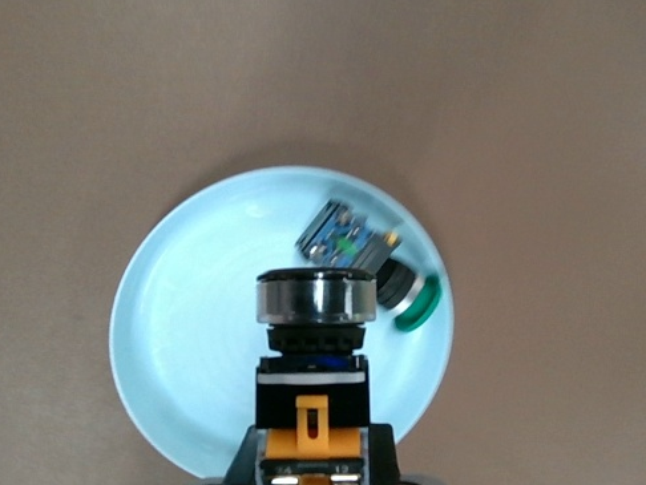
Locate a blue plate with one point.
<189, 334>
